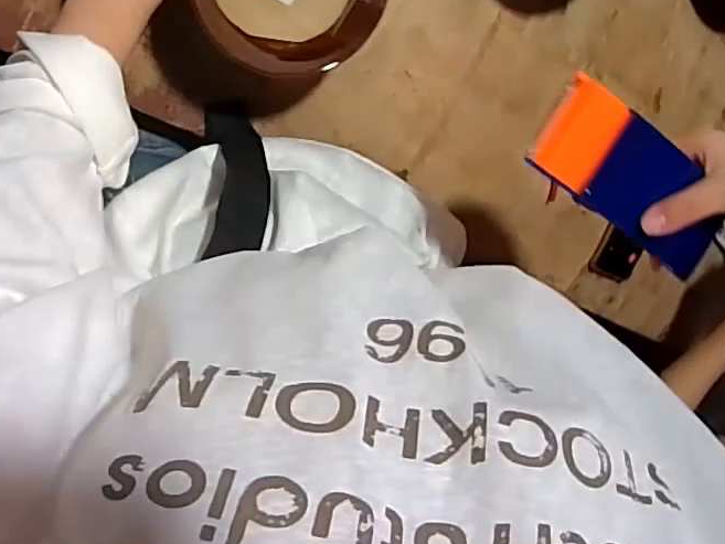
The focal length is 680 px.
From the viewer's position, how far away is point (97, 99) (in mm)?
330

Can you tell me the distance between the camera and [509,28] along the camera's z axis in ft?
1.899

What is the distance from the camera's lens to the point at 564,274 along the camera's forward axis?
745 millimetres

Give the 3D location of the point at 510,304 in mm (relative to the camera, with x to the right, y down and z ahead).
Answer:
(79, 18, 355)

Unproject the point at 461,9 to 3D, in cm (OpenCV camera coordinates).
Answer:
(9.2, -22.1, 55.3)

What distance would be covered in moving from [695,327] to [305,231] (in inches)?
29.10

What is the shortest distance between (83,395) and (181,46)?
12.39 inches

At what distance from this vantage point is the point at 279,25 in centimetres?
45.0

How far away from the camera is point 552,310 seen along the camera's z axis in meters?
0.368

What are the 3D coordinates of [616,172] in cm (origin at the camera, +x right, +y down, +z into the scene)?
(14.6, -5.0, 36.4)

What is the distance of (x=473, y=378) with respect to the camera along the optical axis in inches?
9.97

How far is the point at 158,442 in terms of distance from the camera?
21.1 cm

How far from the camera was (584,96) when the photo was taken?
1.156 feet

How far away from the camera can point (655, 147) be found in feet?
1.190
